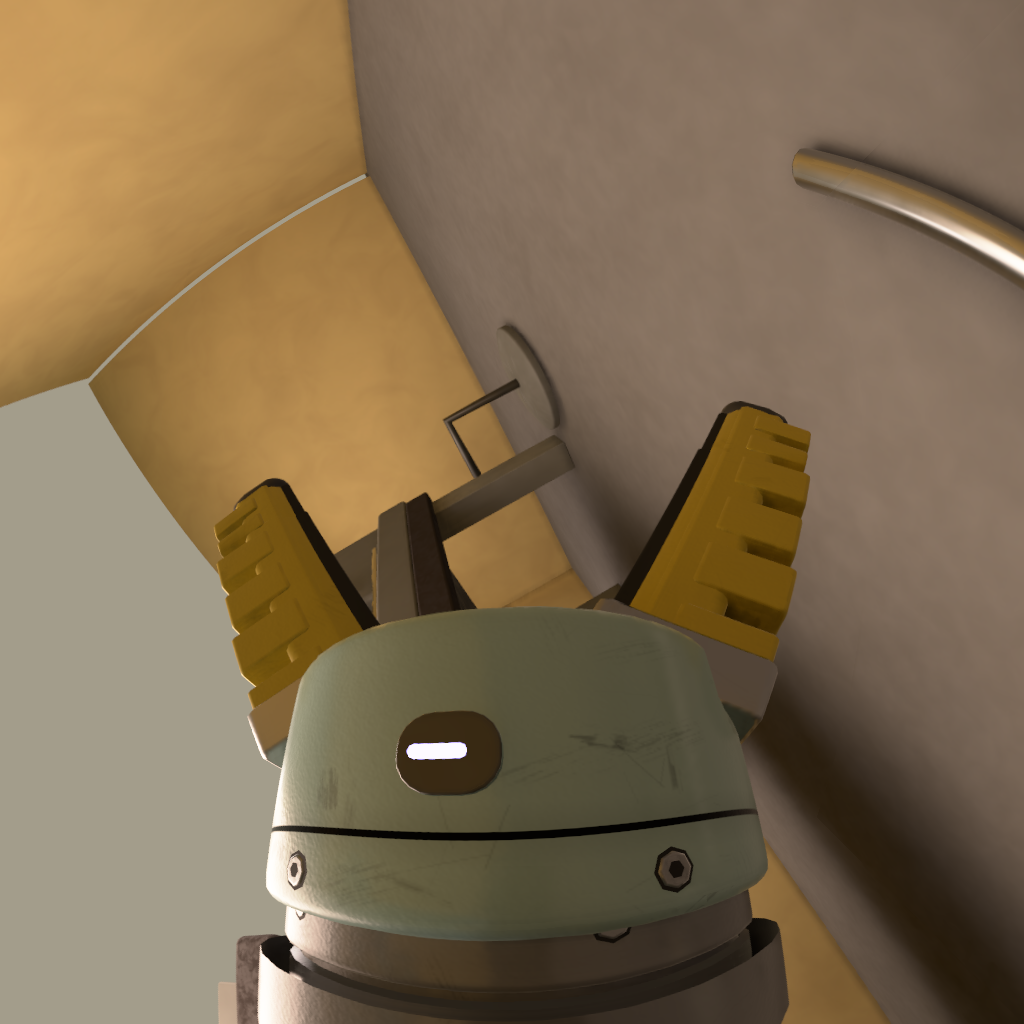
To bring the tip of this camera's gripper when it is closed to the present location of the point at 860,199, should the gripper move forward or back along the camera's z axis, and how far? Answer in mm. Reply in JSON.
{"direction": "forward", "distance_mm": 73}

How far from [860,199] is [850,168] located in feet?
0.078

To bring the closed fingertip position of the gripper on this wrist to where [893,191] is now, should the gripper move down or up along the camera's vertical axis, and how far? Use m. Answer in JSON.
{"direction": "up", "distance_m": 0.200}

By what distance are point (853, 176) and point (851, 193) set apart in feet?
0.044

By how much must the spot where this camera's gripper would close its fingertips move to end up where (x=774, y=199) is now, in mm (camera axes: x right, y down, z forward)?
(240, -275, 173)

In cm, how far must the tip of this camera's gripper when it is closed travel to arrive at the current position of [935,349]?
36.7

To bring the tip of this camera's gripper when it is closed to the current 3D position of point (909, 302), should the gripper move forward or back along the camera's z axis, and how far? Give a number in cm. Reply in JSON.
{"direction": "forward", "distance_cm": 10.8}

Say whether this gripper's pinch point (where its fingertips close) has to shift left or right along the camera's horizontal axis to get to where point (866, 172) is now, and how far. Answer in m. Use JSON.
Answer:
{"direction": "right", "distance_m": 0.242}

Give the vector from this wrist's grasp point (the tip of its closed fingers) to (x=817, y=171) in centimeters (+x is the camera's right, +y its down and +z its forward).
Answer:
(22.4, -23.9, 8.8)

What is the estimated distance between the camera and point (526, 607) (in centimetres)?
4.8

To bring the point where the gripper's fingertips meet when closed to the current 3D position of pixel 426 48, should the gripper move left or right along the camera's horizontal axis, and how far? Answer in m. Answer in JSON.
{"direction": "left", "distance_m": 0.186}

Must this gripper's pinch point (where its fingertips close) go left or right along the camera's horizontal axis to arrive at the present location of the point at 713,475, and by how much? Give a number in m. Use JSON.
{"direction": "right", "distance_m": 0.042}

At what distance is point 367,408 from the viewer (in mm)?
3107

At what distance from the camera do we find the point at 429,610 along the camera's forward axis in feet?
3.664

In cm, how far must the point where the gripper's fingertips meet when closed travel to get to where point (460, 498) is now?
157.9

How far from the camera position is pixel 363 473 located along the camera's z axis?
3.292 metres

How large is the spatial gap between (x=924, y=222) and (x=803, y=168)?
4.10 inches

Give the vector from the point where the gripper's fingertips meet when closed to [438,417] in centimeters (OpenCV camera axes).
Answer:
(-54.4, -69.4, 315.6)

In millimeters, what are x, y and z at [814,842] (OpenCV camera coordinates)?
(972, 1062, 939)

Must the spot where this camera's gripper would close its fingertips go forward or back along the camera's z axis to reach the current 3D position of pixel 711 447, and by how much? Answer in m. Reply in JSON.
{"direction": "back", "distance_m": 0.026}
